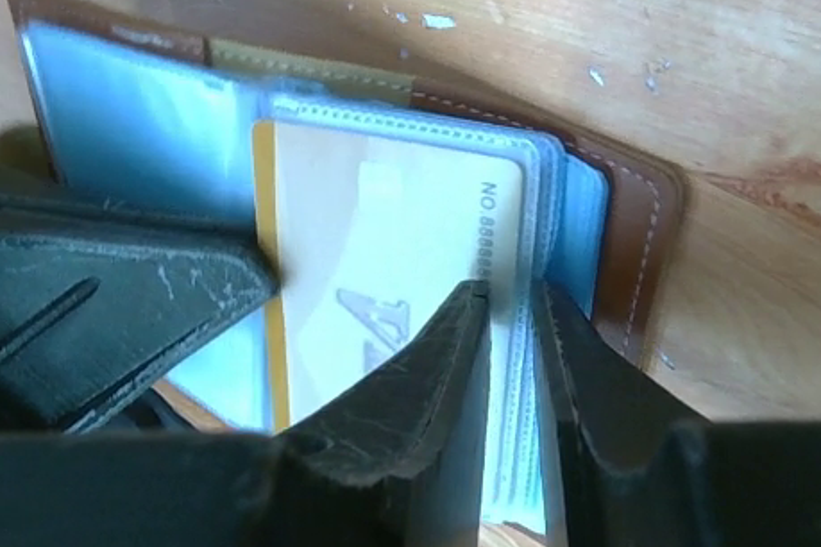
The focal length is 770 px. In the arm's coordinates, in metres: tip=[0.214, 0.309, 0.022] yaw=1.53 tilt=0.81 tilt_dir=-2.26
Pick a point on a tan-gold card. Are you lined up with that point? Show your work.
Tan-gold card: at (367, 260)
Where the gripper would land if lowered straight down: (533, 274)
Gap right in the image ≈ -0.023 m
Gap up in the image ≈ 0.005 m
Image right, in the arm's axes = (cos(yaw), sin(yaw)) = (cos(1.53), sin(1.53)) = (0.041, 0.999)
Image up, in the arm's axes = (-sin(yaw), cos(yaw)) = (-0.999, 0.041)
Move = gap right × image right + gap up × image up = -0.023 × (0.041, 0.999) + 0.005 × (-0.999, 0.041) = (-0.006, -0.023) m
Goal = tip + move = (0.214, 0.309) + (-0.006, -0.023) = (0.208, 0.286) m
Distance to move = √((-0.006)² + (-0.023)²) = 0.024 m
Lined up (within 0.02 m)? 0.024 ≥ 0.02, so no
